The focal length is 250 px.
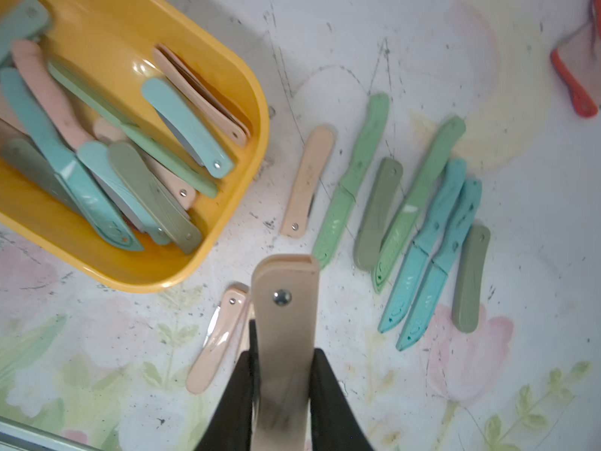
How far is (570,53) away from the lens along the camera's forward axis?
0.258 m

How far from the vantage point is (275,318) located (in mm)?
77

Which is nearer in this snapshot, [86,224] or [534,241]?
[86,224]

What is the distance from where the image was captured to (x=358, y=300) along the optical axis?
25.5 cm

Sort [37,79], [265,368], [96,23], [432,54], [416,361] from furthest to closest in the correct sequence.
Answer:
[416,361] → [432,54] → [96,23] → [37,79] → [265,368]

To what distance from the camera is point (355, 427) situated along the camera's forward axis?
0.064m

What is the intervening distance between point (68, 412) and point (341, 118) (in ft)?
1.180

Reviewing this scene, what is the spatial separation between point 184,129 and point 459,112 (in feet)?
0.838

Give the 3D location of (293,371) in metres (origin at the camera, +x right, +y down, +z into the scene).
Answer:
(-0.003, 0.044, 0.082)

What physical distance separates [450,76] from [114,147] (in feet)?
0.991

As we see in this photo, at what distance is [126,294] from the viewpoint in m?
0.218

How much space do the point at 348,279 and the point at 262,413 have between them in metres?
0.178

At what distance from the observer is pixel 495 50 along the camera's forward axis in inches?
10.11

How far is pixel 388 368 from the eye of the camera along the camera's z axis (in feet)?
0.875

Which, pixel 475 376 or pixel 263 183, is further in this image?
pixel 475 376

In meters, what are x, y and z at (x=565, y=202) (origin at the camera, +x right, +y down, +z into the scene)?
(0.265, -0.022, 0.282)

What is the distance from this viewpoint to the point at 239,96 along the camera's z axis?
0.635 ft

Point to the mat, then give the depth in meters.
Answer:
(505, 78), 0.261 meters
